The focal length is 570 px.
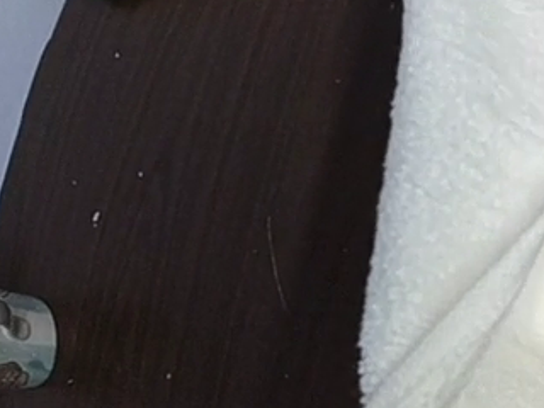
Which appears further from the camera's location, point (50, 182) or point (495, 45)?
point (50, 182)

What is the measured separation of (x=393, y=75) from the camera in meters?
0.307

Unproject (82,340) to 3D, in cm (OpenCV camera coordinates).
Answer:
(-14.6, 10.2, 41.3)

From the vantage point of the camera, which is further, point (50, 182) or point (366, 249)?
point (50, 182)

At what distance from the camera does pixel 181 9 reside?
1.413ft

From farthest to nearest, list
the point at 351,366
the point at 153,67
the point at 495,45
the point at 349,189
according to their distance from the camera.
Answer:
the point at 153,67 > the point at 349,189 > the point at 351,366 > the point at 495,45

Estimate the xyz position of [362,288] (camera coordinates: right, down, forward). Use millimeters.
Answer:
(46, 43, 289)

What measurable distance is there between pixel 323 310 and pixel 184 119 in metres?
0.174

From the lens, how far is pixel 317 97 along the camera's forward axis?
0.333 meters

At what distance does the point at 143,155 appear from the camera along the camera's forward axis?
0.413 metres

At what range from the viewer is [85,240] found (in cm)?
43.3

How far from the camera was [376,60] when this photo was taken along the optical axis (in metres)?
0.316

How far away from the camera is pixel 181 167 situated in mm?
387

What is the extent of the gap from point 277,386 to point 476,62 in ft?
0.712

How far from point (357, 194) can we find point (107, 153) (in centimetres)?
22.6

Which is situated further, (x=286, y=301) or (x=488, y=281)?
(x=286, y=301)

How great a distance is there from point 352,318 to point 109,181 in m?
0.231

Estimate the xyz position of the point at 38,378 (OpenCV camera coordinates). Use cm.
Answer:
(-19.0, 13.7, 42.2)

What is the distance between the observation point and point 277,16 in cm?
36.9

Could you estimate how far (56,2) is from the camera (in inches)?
21.61

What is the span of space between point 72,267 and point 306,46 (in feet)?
0.818

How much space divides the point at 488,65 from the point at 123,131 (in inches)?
13.17

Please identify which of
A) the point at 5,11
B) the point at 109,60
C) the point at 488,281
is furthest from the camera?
the point at 5,11
